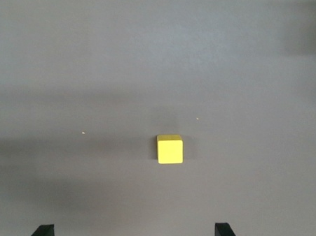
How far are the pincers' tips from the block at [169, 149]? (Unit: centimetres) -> 38.6 cm
